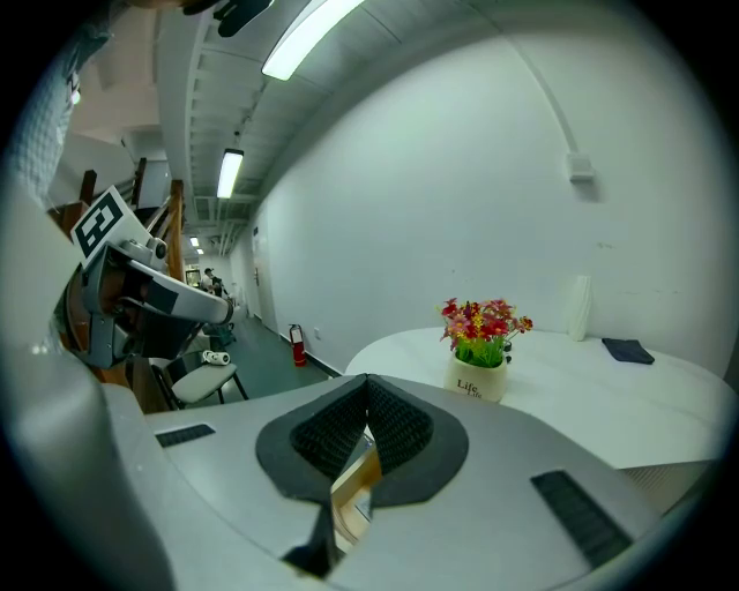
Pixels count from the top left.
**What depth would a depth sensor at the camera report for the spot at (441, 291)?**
2.5 ft

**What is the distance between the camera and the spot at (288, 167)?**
5.5 ft

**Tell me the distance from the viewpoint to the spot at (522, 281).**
1.7 ft

